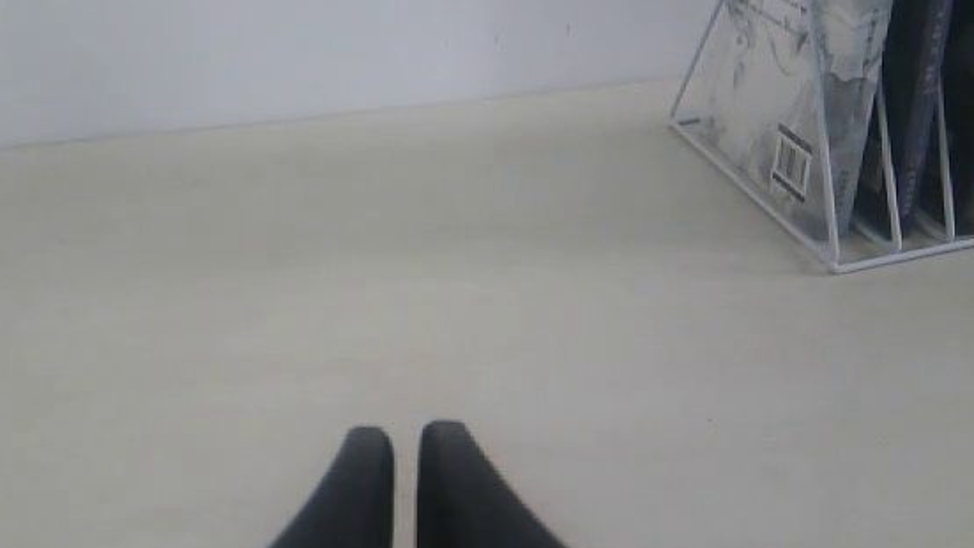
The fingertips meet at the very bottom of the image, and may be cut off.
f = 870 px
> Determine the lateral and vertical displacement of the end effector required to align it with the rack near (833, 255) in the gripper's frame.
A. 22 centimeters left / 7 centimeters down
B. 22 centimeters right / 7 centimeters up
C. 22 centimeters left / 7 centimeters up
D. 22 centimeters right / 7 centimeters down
D.
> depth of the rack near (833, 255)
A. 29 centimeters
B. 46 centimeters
B.
